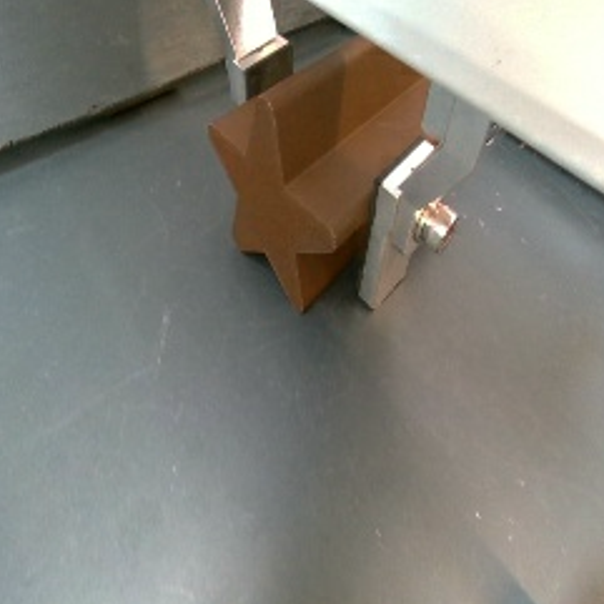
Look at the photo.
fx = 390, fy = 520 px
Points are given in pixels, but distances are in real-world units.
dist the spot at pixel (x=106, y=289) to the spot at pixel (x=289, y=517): 8.3cm
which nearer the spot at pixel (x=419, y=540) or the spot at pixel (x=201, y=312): the spot at pixel (x=419, y=540)
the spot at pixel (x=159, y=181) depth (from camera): 16.0cm
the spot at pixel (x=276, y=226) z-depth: 12.3cm
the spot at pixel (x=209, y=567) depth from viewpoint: 9.3cm
